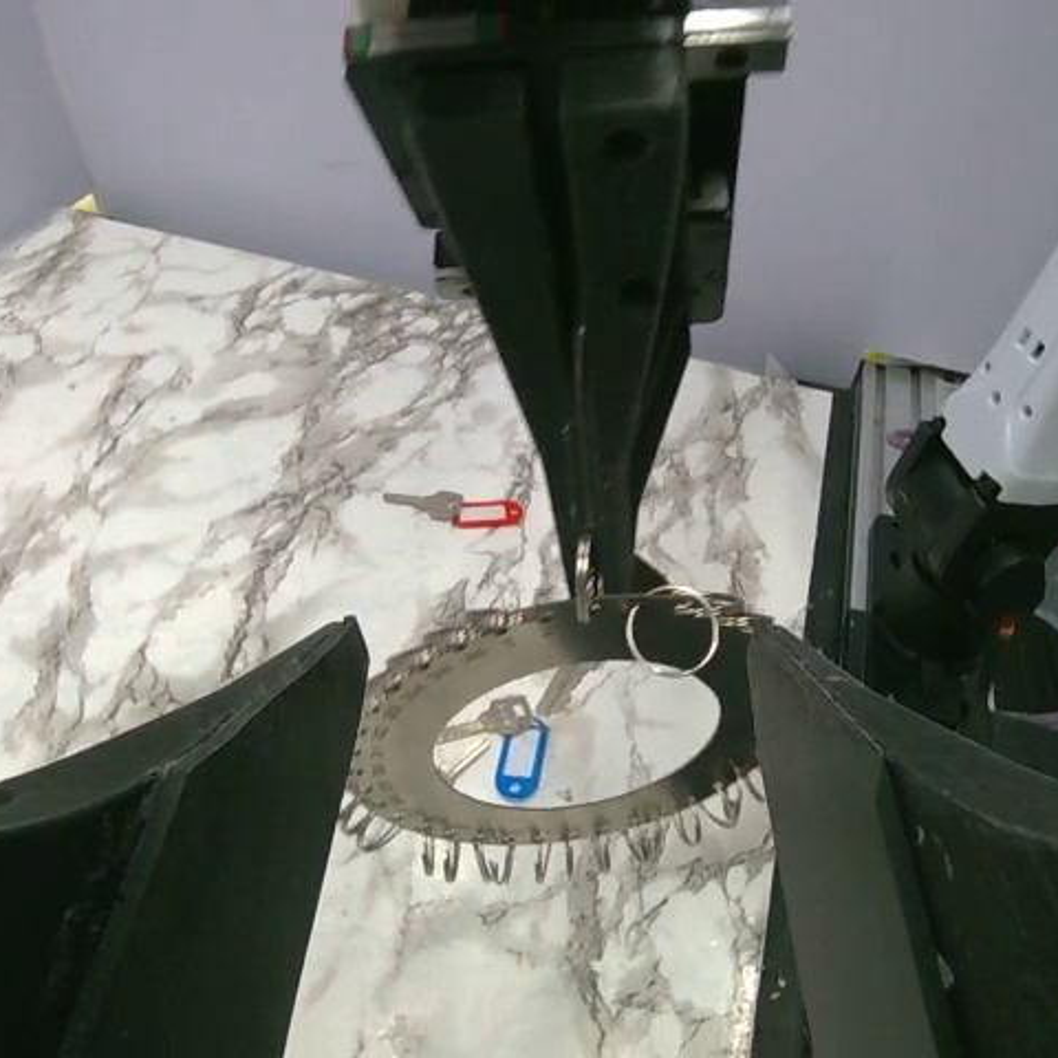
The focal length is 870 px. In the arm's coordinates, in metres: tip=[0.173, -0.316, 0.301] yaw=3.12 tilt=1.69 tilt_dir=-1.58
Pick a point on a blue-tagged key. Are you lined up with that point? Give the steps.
Blue-tagged key: pixel (525, 750)
Where the gripper would land if lowered vertically: below the image
Offset right in the image ≈ -0.005 m
Offset up in the image ≈ 0.156 m
Image right, in the arm's axes = (cos(yaw), sin(yaw)) = (cos(3.12), sin(3.12)) = (-1.000, 0.022)
Image up, in the arm's axes = (-sin(yaw), cos(yaw)) = (-0.022, -1.000)
Move = offset right × image right + offset up × image up = -0.005 × (-1.000, 0.022) + 0.156 × (-0.022, -1.000) = (0.002, -0.156) m
Target = tip + move = (0.173, -0.316) + (0.002, -0.156) = (0.175, -0.472) m
Length of the move = √(0.002² + (-0.156)²) = 0.156 m
Lined up (within 0.02 m)? 0.156 ≥ 0.02, so no
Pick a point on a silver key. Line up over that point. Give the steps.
Silver key: pixel (441, 505)
Where the gripper would land if lowered vertically: below the image
Offset right in the image ≈ -0.071 m
Offset up in the image ≈ 0.334 m
Image right, in the arm's axes = (cos(yaw), sin(yaw)) = (cos(3.12), sin(3.12)) = (-1.000, 0.022)
Image up, in the arm's axes = (-sin(yaw), cos(yaw)) = (-0.022, -1.000)
Move = offset right × image right + offset up × image up = -0.071 × (-1.000, 0.022) + 0.334 × (-0.022, -1.000) = (0.064, -0.336) m
Target = tip + move = (0.173, -0.316) + (0.064, -0.336) = (0.237, -0.652) m
Length of the move = √(0.064² + (-0.336)²) = 0.342 m
Lined up already (within 0.02 m)? 0.342 ≥ 0.02, so no
